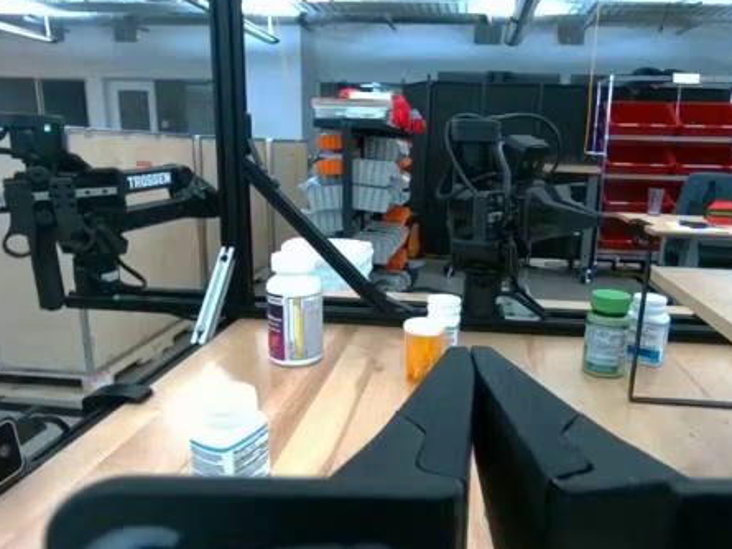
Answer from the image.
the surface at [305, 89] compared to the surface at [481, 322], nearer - the surface at [481, 322]
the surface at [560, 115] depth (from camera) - 4.3 m
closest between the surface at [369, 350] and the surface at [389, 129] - the surface at [369, 350]
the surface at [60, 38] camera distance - 5.0 m
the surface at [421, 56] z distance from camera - 4.9 m
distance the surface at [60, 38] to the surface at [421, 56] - 3.2 m
